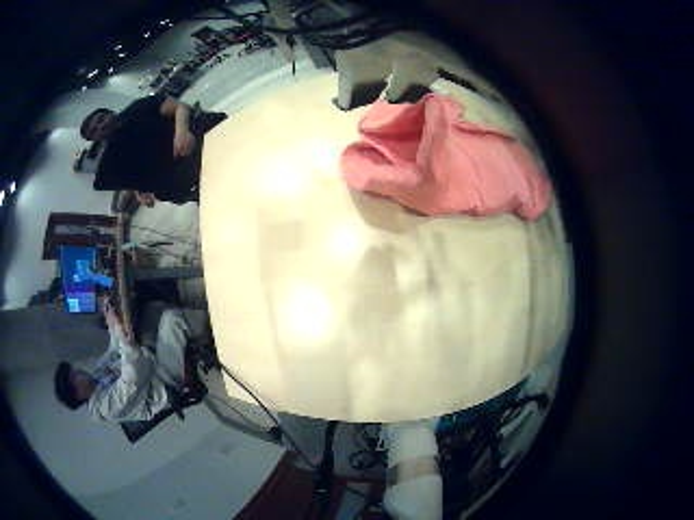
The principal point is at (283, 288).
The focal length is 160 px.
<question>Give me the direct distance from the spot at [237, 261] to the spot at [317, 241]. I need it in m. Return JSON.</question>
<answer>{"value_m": 0.162}</answer>
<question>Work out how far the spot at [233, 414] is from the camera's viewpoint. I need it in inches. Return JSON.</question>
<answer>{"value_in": 57.6}</answer>
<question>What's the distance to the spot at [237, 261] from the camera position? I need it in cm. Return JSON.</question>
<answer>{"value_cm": 31.3}</answer>
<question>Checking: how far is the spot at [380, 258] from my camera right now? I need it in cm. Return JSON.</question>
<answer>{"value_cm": 20.3}</answer>
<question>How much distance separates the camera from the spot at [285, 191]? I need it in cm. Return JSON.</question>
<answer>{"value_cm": 25.5}</answer>
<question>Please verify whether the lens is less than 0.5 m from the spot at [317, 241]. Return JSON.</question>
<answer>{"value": true}</answer>
